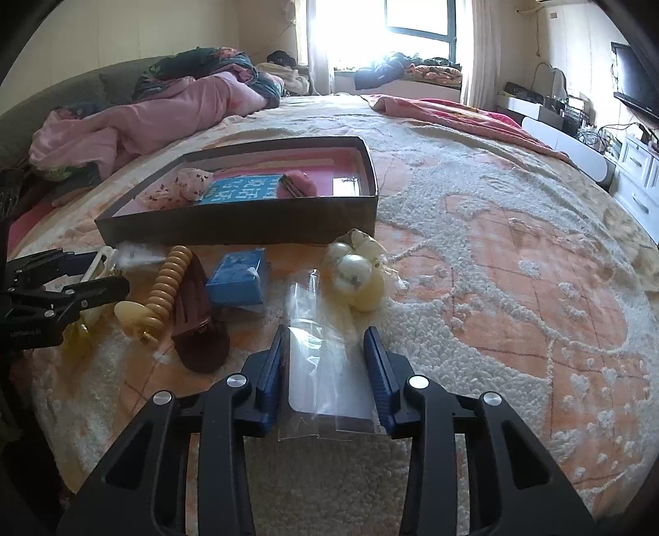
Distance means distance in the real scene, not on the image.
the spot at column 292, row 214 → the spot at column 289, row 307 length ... 8.6 cm
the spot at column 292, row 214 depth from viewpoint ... 18.2 cm
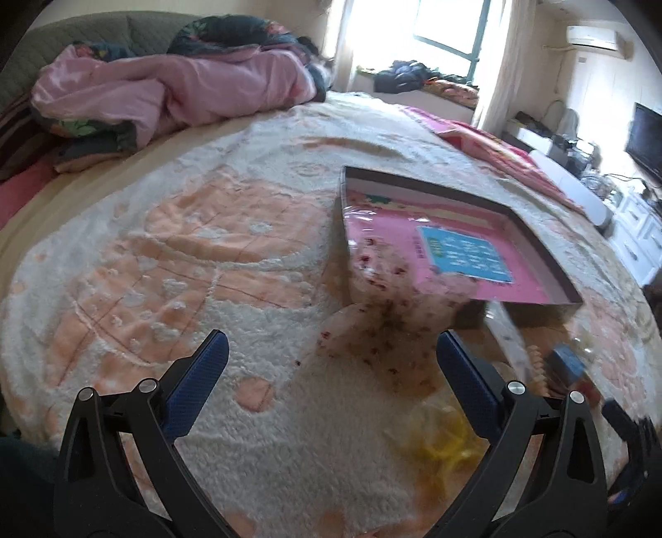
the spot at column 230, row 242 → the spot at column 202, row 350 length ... 16.4 cm
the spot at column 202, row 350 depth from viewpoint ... 8.6 cm
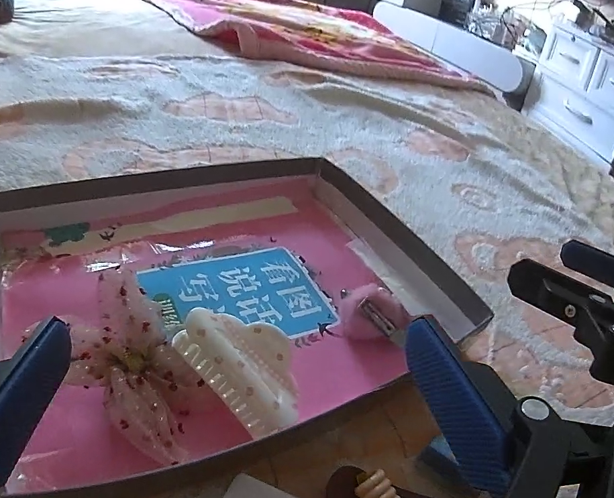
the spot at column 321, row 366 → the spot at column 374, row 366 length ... 3.7 cm
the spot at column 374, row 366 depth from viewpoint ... 25.9 cm
